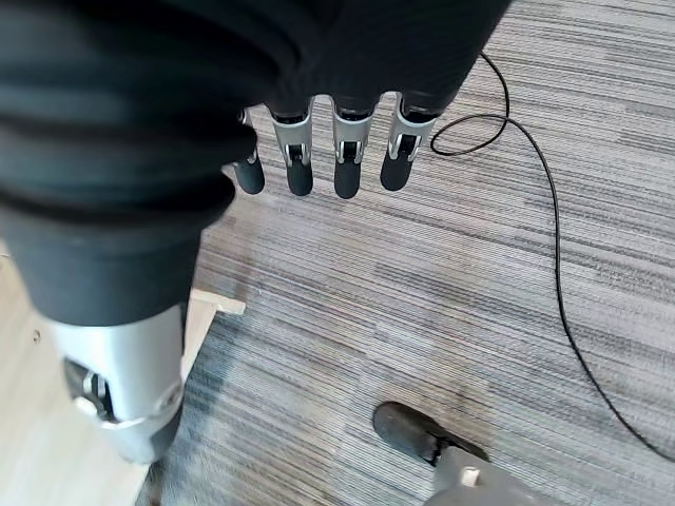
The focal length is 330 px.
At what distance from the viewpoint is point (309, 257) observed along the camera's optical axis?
0.633 metres

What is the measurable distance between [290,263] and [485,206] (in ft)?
1.217

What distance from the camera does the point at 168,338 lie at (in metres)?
0.080

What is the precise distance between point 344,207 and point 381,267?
0.138 metres

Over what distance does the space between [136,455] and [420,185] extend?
24.28 inches

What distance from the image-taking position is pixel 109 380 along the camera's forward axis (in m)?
0.079

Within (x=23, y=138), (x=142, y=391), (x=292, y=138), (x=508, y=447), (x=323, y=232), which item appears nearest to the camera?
(x=23, y=138)

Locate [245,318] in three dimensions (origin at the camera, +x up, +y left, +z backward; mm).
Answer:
(-95, 145, -630)

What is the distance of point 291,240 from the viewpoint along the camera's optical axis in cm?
64.7

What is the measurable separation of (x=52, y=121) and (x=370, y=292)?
0.576 meters

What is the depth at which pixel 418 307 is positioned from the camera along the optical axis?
57.8 cm

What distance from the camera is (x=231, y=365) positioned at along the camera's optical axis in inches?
24.19

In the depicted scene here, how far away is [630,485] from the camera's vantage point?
18.23 inches

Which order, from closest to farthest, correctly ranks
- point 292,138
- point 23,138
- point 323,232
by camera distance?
point 23,138 → point 292,138 → point 323,232

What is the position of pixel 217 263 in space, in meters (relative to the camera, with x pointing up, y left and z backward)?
(0.012, 0.208, -0.667)

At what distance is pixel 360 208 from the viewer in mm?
636

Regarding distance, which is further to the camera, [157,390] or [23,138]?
[157,390]

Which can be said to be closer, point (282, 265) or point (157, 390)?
point (157, 390)

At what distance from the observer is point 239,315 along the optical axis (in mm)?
634

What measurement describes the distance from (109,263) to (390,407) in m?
0.560

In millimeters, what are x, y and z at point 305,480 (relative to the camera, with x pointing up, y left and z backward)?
(-345, 27, -546)

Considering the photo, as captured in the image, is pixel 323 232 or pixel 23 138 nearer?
pixel 23 138

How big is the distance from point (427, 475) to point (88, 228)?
59.9 centimetres
